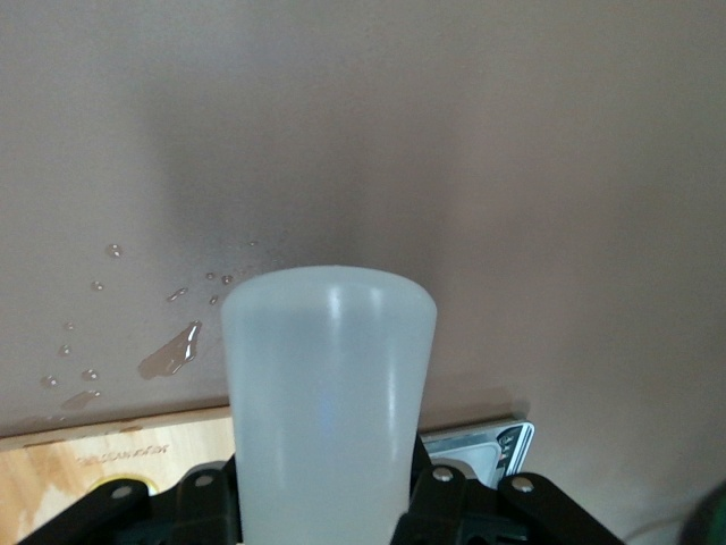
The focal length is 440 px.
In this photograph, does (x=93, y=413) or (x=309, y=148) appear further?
(x=93, y=413)

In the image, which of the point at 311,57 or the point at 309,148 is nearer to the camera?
the point at 311,57

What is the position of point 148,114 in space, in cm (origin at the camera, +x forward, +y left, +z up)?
(26.4, 13.2, 9.7)

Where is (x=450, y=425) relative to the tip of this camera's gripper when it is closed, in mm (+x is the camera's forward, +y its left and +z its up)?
(332, -107, -111)

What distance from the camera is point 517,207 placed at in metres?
0.370

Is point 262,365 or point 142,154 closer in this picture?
point 262,365

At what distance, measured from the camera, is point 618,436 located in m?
0.614

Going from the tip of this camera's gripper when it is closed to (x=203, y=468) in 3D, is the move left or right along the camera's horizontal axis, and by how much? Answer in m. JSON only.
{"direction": "left", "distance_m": 0.035}

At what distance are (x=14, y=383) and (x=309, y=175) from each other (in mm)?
274

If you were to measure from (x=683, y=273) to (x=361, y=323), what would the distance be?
50.0cm

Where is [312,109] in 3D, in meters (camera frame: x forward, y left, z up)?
(0.288, 0.035, 0.108)

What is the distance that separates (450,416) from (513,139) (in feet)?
0.992

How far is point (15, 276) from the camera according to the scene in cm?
29.1

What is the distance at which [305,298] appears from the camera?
11.3cm

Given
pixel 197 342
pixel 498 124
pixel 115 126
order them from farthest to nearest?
pixel 197 342 → pixel 498 124 → pixel 115 126

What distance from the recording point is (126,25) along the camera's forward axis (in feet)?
0.786

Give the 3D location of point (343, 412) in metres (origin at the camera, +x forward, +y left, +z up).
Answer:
(0.105, 0.005, -0.033)

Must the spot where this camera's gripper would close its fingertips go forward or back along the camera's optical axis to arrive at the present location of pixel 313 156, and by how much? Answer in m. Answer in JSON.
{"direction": "forward", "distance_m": 0.140}

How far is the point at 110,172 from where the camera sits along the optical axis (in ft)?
0.900

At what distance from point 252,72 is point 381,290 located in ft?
0.694

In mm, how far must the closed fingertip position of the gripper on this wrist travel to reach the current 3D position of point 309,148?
201

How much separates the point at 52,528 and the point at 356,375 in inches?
2.89

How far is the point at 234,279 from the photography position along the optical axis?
33.5 cm

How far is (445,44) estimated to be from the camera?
0.289 meters

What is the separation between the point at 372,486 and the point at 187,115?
0.823 ft

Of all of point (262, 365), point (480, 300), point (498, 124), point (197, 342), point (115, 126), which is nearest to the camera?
point (262, 365)

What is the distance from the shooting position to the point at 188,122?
272mm
